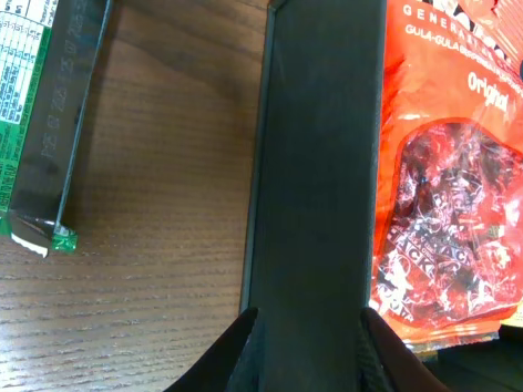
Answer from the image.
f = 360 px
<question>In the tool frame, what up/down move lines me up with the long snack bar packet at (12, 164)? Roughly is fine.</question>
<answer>up: 3cm</answer>
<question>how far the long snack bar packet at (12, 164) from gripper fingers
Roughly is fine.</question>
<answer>10cm</answer>
